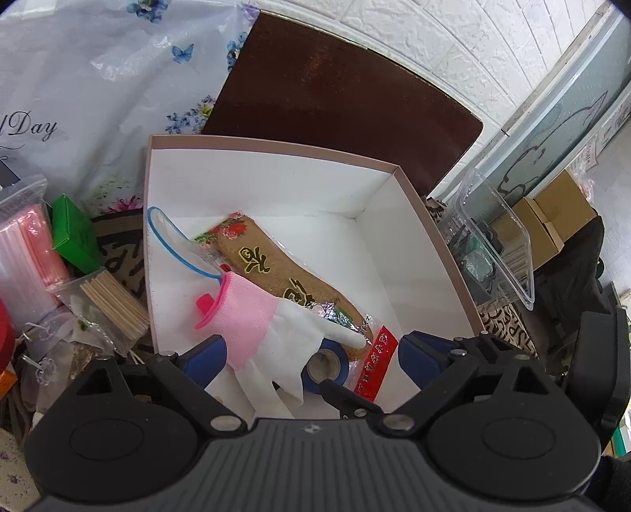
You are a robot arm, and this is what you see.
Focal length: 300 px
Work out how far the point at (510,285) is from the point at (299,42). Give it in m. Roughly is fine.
0.43
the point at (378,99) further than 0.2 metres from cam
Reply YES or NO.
YES
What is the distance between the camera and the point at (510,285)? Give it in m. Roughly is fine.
0.37
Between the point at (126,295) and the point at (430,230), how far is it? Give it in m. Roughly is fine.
0.33
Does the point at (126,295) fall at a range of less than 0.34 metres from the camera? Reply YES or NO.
YES
